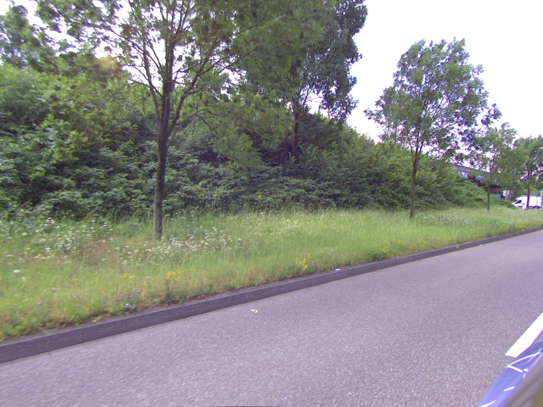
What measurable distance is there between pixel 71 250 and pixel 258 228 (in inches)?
204

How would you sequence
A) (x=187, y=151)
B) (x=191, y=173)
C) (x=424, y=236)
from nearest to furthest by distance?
(x=424, y=236), (x=191, y=173), (x=187, y=151)

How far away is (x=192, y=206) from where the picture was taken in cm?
1227

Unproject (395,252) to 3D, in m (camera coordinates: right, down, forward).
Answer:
(3.11, 1.19, 8.76)

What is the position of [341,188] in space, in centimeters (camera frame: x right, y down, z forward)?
(392, -84, 1949)

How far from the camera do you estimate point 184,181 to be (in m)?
12.4

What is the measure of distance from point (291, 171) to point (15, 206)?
44.3 ft

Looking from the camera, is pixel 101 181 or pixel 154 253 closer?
pixel 154 253

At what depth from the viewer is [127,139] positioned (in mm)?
14781

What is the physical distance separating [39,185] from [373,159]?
19.0m

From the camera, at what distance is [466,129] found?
17.6 m

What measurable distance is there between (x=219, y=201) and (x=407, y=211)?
36.1 ft

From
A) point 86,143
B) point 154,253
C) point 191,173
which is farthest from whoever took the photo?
point 191,173

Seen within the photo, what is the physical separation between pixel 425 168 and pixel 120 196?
77.4ft

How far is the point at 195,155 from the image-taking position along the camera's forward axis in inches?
629

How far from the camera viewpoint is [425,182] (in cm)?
2623

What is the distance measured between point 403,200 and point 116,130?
1785 centimetres

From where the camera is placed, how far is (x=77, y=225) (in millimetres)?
8344

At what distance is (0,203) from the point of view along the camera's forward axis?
8.43 m

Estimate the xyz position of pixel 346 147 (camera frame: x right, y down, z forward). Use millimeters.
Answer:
(4971, -3597, 22932)

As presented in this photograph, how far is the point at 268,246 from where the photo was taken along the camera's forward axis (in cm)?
814

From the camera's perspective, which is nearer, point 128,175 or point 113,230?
point 113,230

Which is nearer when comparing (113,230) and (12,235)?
(12,235)
